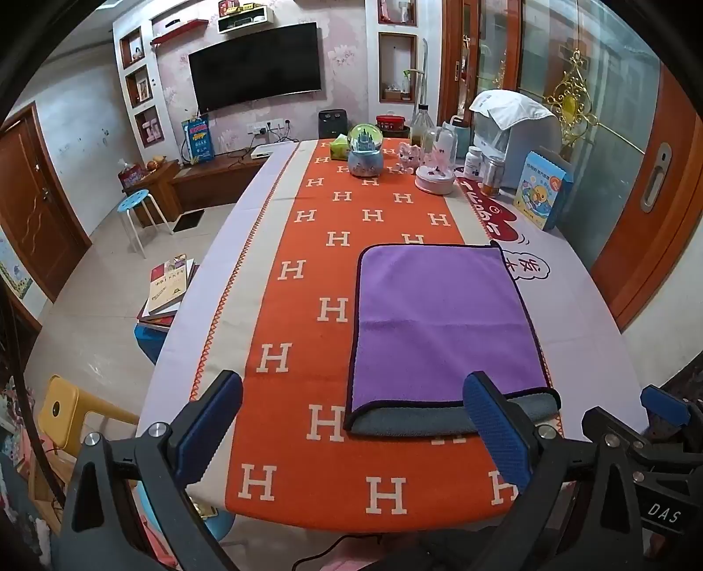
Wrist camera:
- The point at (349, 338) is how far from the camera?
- 38.3 centimeters
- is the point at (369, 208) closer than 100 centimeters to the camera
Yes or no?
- yes
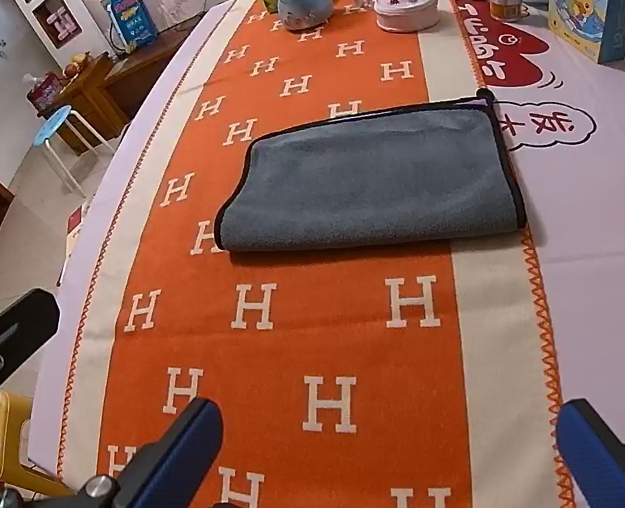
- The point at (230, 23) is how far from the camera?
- 82.6 centimeters
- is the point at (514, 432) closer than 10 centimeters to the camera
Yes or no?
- no
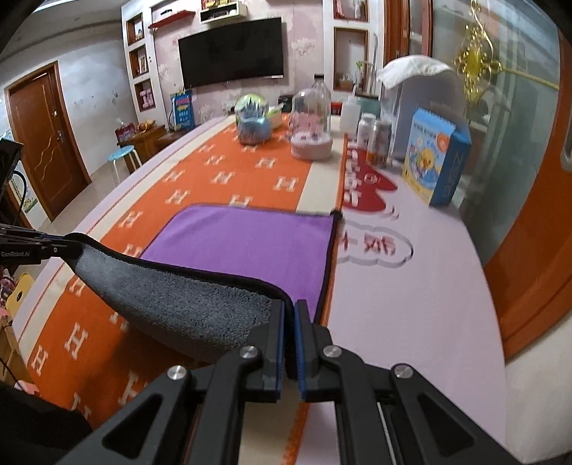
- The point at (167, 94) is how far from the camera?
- 211.8 centimeters
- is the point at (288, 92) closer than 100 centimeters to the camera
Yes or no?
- no
